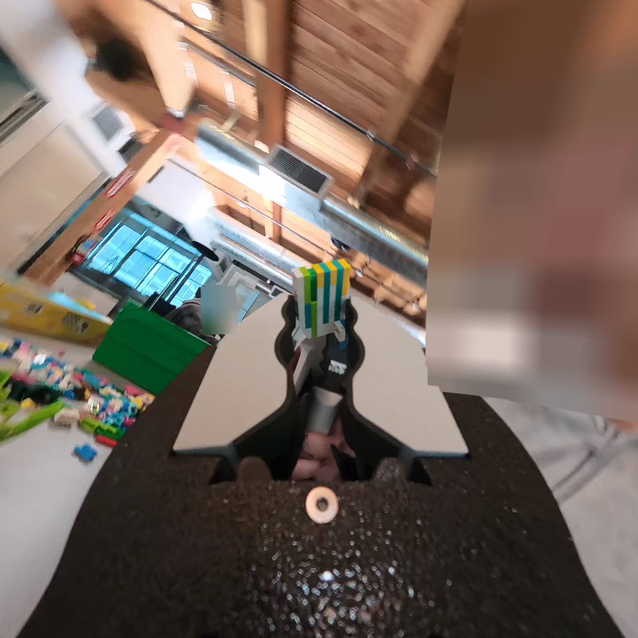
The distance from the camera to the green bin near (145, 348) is 0.52 meters.
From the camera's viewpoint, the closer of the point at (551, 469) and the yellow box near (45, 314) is the point at (551, 469).
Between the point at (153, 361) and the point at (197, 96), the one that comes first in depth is the point at (153, 361).
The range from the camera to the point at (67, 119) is 3.45 meters.
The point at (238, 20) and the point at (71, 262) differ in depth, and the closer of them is the point at (238, 20).
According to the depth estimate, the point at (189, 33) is 2.78 meters from the camera.
